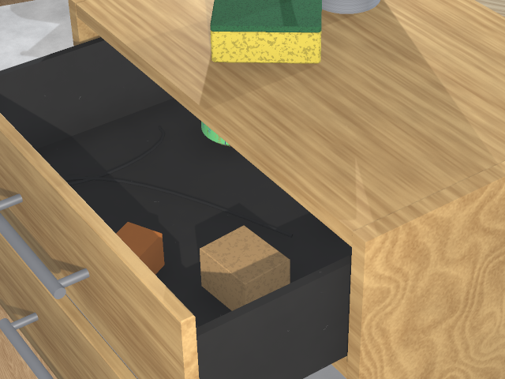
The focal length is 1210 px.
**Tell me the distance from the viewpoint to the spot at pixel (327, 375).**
That's 117.1 centimetres.

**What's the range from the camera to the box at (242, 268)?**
Somewhere near 101.7 centimetres.

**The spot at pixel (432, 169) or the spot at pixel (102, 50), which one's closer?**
It's the spot at pixel (432, 169).

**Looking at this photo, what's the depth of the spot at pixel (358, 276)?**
Maybe 92.1 centimetres.

